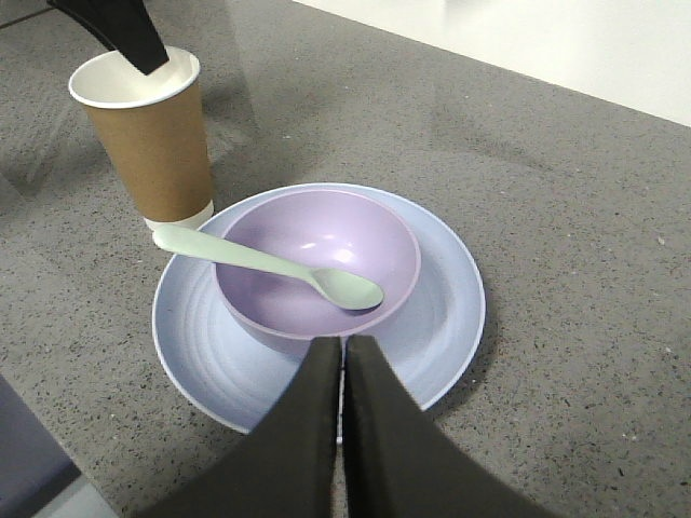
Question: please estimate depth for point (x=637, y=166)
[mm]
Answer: 514 mm

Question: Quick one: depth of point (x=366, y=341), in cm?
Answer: 11.4 cm

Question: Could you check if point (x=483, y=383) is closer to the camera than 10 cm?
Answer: no

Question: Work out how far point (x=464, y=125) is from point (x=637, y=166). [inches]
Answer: 6.6 in

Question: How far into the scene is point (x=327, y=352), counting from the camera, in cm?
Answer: 10.7 cm

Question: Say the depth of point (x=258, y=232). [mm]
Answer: 394 mm

